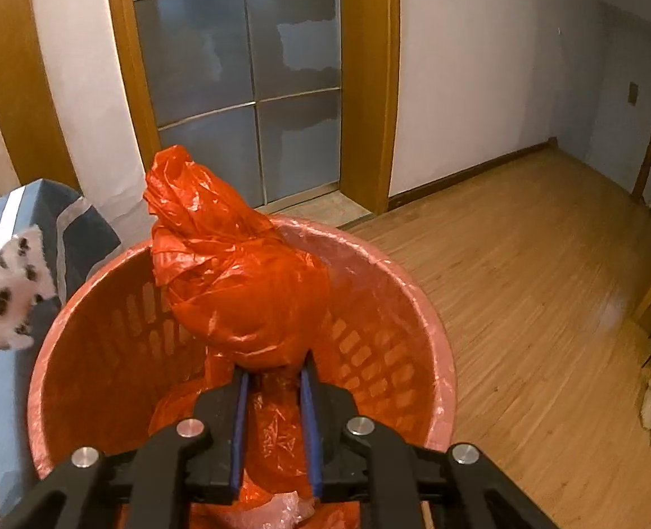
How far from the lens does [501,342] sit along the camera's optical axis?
3.632ft

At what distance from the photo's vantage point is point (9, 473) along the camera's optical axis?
0.099m

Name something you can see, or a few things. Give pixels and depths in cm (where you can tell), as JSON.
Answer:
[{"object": "spotted bag", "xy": [7, 293]}, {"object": "crumpled red plastic bag", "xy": [232, 271], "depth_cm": 9.9}]

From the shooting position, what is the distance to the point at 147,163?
853 mm

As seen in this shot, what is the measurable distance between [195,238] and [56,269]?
1.159 feet

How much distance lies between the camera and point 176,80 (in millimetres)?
1027

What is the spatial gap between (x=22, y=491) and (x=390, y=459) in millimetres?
186

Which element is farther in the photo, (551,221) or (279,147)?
(551,221)

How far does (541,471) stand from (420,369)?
3.149 ft

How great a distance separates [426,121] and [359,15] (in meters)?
0.611

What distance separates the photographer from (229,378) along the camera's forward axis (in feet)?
0.349

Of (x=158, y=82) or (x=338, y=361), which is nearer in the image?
(x=338, y=361)

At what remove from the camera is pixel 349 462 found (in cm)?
6.9

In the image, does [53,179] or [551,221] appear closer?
[53,179]

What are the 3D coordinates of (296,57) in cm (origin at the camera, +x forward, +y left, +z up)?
(125.6, 9.1, 86.5)

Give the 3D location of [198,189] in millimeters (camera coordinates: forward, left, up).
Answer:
(111, 43, 26)

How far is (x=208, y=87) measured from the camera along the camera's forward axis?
1.115 meters

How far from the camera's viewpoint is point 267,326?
0.323 feet
